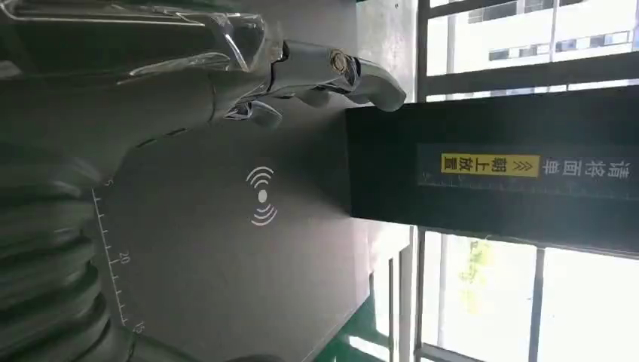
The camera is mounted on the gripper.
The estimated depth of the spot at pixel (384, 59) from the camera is 520 millimeters.
